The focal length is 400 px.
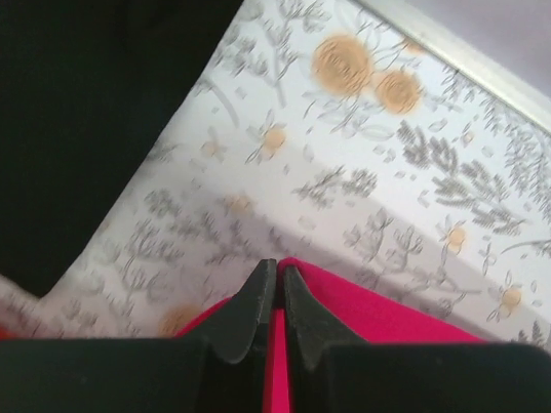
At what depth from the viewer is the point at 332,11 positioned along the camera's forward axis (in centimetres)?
26.5

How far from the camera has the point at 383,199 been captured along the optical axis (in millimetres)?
265

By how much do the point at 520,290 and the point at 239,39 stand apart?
0.252 metres

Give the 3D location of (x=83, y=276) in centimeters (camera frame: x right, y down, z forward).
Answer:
(-12.1, 4.4, 25.3)

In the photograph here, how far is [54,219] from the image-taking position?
24.7cm

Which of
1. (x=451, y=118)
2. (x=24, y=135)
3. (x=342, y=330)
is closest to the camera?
(x=342, y=330)

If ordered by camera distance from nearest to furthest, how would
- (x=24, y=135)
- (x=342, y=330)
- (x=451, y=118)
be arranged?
(x=342, y=330) → (x=24, y=135) → (x=451, y=118)

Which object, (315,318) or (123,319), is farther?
(123,319)

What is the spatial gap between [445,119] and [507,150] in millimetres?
48

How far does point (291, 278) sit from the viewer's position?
0.121 m

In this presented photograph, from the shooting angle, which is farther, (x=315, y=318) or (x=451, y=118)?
(x=451, y=118)

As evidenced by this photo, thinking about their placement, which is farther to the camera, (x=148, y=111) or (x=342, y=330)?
(x=148, y=111)

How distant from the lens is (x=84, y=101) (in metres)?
0.245

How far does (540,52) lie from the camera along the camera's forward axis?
24.5cm

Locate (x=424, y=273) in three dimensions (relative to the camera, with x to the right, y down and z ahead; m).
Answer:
(0.099, 0.045, 0.265)

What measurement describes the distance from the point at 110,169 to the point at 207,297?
0.100m

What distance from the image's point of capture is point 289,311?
3.75 inches

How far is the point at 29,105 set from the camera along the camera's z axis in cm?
24.5

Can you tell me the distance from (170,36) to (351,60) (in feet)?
0.375

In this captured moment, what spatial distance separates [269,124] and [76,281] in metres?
0.158

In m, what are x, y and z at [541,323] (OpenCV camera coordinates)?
(0.184, 0.081, 0.269)

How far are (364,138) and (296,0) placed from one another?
100 mm

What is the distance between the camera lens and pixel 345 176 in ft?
0.864
